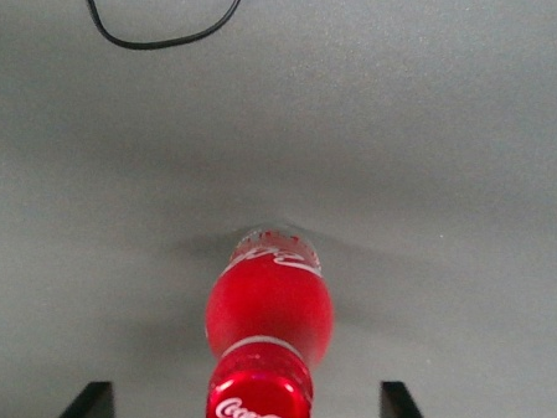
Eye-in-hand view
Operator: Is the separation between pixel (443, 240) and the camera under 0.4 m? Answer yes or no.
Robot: yes
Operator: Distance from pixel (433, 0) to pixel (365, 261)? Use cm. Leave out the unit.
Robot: 15.2
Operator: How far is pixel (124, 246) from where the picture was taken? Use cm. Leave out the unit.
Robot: 28.6
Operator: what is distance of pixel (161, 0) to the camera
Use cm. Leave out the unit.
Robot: 27.0
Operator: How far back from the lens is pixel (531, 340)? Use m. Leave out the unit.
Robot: 0.293
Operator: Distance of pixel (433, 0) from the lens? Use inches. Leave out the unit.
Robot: 10.7
